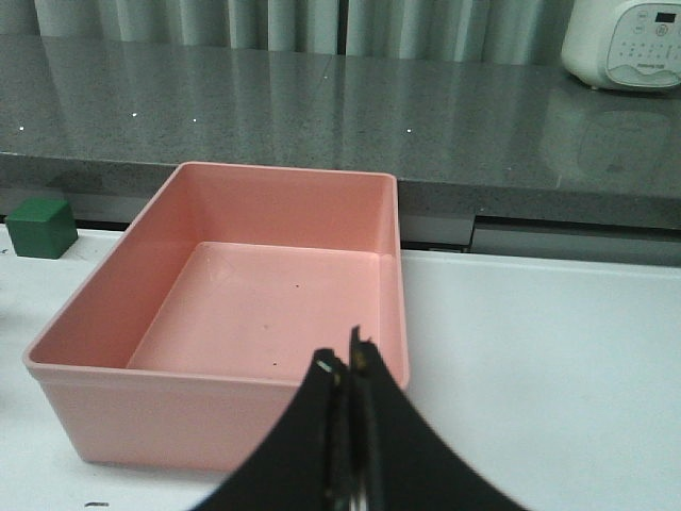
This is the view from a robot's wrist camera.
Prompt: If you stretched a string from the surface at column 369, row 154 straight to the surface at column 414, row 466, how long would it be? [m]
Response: 0.597

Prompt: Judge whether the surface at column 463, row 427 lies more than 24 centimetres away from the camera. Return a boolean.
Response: true

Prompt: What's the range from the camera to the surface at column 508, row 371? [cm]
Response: 47.2

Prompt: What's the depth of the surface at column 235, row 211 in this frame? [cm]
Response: 60.5

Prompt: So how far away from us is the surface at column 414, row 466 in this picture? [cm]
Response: 7.0

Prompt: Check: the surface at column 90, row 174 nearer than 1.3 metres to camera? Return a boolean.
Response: true

